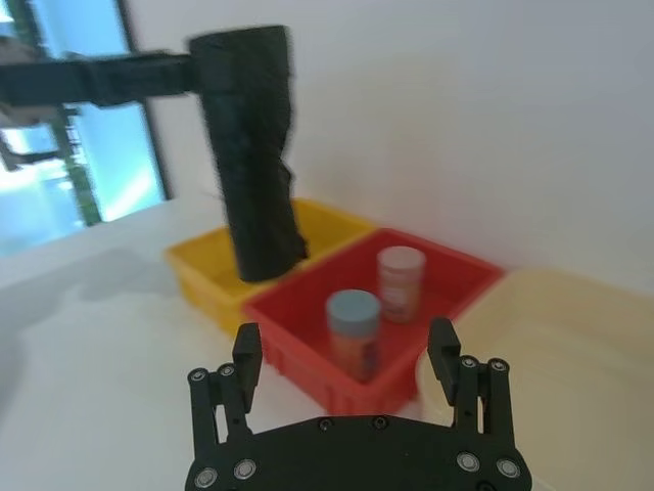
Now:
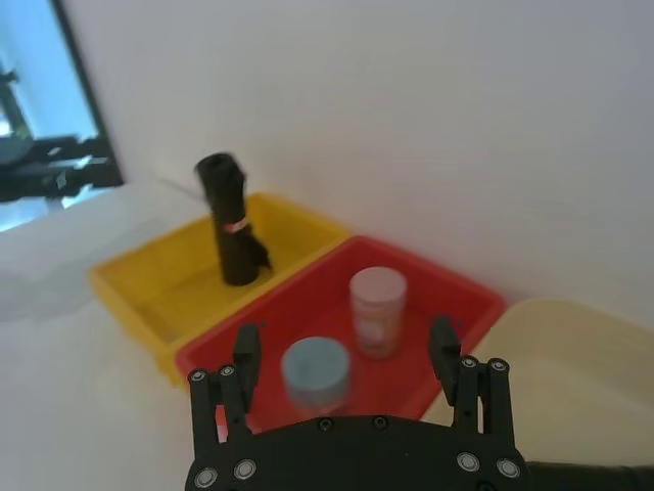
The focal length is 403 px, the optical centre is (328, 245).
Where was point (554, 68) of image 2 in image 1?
[532, 85]
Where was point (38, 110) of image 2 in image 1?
[94, 140]
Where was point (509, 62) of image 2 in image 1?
[499, 83]
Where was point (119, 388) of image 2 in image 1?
[188, 341]
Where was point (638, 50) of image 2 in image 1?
[588, 71]
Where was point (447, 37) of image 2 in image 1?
[452, 66]
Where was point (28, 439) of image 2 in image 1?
[121, 374]
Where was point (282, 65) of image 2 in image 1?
[322, 92]
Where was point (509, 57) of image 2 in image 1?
[499, 79]
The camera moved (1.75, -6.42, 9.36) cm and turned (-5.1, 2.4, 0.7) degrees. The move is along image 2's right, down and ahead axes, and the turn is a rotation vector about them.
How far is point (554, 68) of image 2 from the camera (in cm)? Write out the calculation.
In image 1: (532, 85)
Lens distortion: small
With the camera's turn undone = (532, 85) rotated by (5.1, -2.4, -0.7) degrees = (517, 43)
Parallax in x = 517 - 554 = -37 px
Pixels from centre = 517 - 328 = 189 px
Depth = (focal length × move right - pixels from centre × move ahead) / parallax = (403 × 1.75 - 189 × 9.36) / (-37) = (705.25 - 1769.04) / (-37) = -1063.79 / (-37) = 28.8 cm
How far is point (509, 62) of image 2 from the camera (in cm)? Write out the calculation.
In image 1: (499, 83)
Lens distortion: small
With the camera's turn undone = (499, 83) rotated by (5.1, -2.4, -0.7) degrees = (484, 41)
Parallax in x = 484 - 509 = -25 px
Pixels from centre = 484 - 328 = 156 px
Depth = (focal length × move right - pixels from centre × move ahead) / parallax = (403 × 1.75 - 156 × 9.36) / (-25) = (705.25 - 1460.16) / (-25) = -754.91 / (-25) = 30.2 cm
